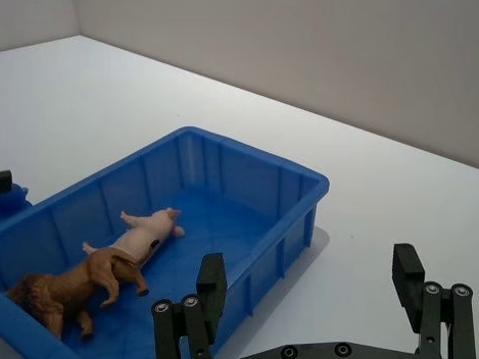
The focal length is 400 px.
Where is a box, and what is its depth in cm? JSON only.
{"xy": [249, 168], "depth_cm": 40.8}
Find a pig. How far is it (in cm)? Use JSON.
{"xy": [141, 237], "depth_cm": 34.8}
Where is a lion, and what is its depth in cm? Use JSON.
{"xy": [76, 285], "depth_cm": 29.5}
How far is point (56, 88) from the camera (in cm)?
66.4
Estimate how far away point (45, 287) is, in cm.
29.0
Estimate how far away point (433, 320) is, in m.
0.135
